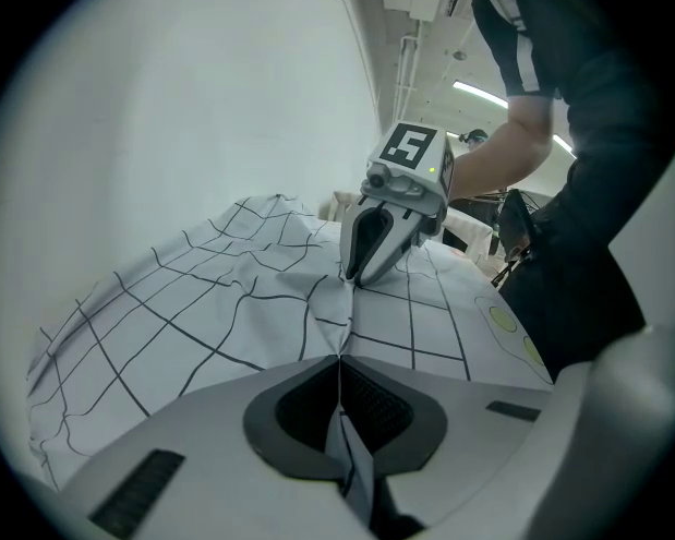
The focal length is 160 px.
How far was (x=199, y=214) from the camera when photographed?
29.3cm

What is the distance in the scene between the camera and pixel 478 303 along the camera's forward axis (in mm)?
184

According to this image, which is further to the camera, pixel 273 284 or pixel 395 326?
pixel 273 284

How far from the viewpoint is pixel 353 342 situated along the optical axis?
5.01 inches

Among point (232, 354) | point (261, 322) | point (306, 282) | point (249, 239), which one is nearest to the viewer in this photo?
point (232, 354)

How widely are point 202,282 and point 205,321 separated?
0.070 meters

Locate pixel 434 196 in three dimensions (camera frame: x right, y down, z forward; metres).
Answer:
(0.100, -0.076, 0.148)

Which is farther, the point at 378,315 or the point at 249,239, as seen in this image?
the point at 249,239

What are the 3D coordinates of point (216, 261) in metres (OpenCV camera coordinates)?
(-0.175, -0.013, 0.207)

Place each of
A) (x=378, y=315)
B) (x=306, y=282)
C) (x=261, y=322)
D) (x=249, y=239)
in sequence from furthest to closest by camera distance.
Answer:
1. (x=249, y=239)
2. (x=306, y=282)
3. (x=378, y=315)
4. (x=261, y=322)

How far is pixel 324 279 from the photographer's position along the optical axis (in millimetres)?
191

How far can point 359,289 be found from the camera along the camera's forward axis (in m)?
0.188

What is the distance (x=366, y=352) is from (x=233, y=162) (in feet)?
1.682

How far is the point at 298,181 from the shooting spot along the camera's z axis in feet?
2.284

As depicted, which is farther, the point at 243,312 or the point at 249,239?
the point at 249,239

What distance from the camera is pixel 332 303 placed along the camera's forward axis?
0.532ft

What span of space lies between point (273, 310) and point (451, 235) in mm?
1485

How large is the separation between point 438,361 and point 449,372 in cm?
1.3

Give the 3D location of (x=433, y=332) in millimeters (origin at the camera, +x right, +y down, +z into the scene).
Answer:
(93, 60, 141)

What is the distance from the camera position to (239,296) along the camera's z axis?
6.11 inches

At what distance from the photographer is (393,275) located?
22.3cm

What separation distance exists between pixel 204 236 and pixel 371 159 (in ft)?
1.075

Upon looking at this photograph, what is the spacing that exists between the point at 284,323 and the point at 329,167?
1.151 metres
